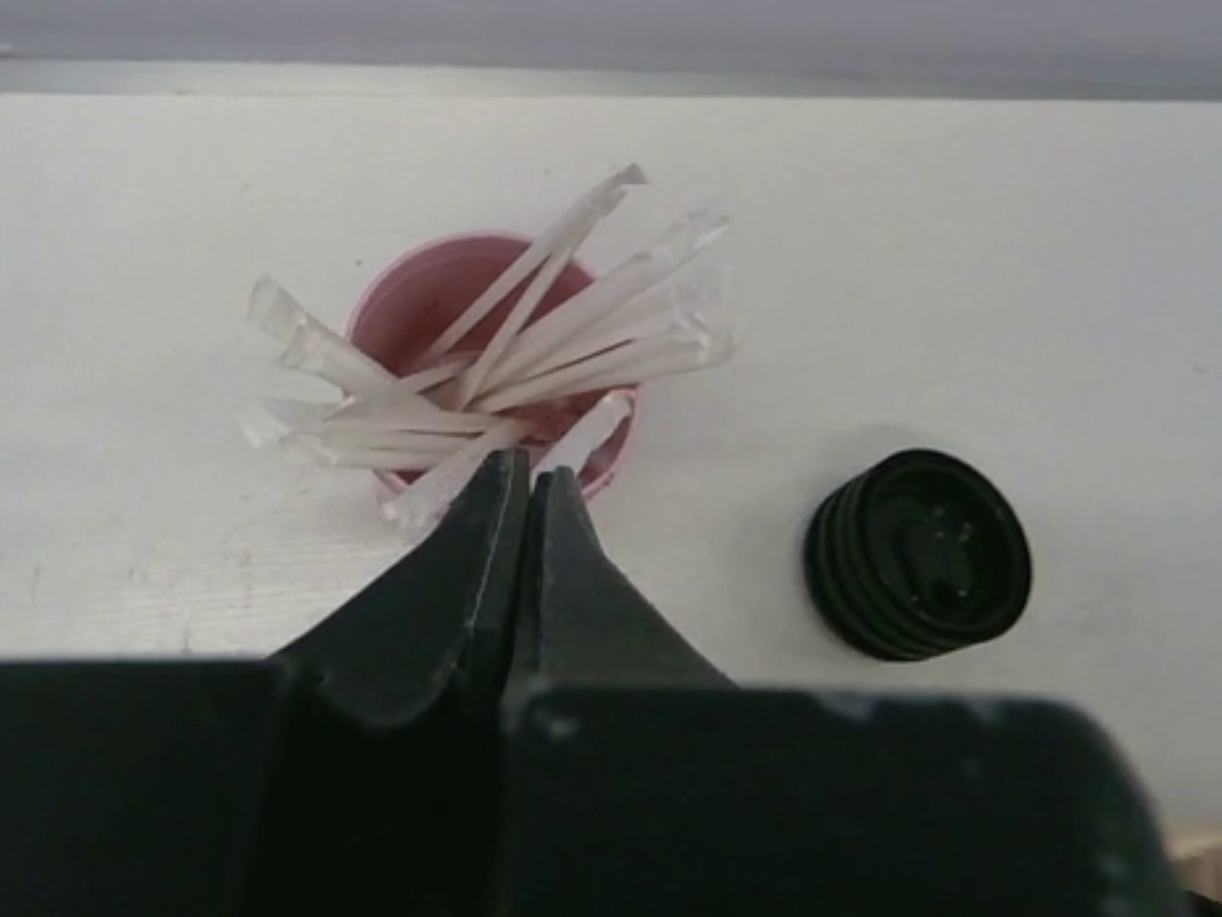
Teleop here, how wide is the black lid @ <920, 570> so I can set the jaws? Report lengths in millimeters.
About 99 mm

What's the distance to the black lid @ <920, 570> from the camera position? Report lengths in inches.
About 18.5 in

